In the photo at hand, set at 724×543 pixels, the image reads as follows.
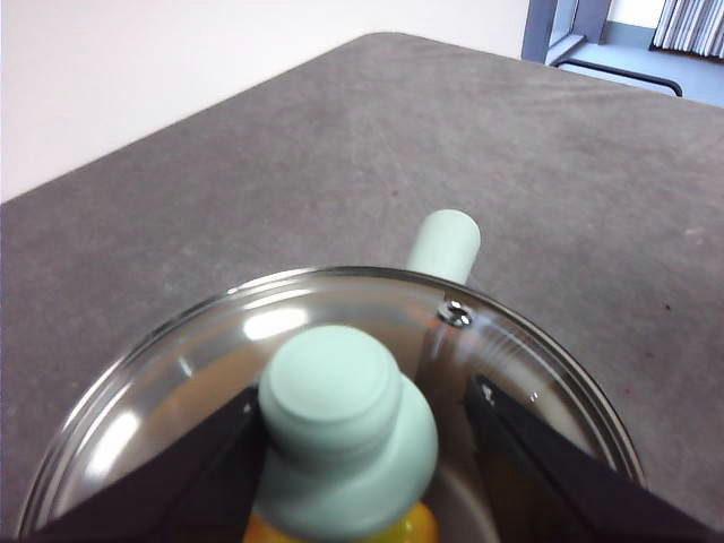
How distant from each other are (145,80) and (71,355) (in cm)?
33.2

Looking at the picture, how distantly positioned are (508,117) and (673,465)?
42.4cm

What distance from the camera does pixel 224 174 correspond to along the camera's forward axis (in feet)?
1.686

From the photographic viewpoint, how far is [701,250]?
426 millimetres

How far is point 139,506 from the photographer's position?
0.242 ft

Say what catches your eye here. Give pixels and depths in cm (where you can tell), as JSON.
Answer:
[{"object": "lid", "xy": [339, 373], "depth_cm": 10.6}, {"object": "pumpkin", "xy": [402, 528]}]

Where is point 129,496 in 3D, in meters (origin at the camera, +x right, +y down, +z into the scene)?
(-0.035, 0.033, 0.076)

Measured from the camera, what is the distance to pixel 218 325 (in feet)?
0.609

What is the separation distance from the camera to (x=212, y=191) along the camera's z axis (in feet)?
1.614

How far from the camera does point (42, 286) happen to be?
15.74 inches

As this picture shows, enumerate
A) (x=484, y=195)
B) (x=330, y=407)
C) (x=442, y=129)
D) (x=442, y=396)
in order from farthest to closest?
(x=442, y=129)
(x=484, y=195)
(x=442, y=396)
(x=330, y=407)

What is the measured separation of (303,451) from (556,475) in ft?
0.155

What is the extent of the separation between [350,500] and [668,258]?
0.401 metres

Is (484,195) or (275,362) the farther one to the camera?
(484,195)

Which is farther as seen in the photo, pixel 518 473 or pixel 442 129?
pixel 442 129

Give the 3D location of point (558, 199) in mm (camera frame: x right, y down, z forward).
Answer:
(175, -67, 479)

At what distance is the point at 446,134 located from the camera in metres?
0.572

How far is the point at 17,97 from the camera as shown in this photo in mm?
460
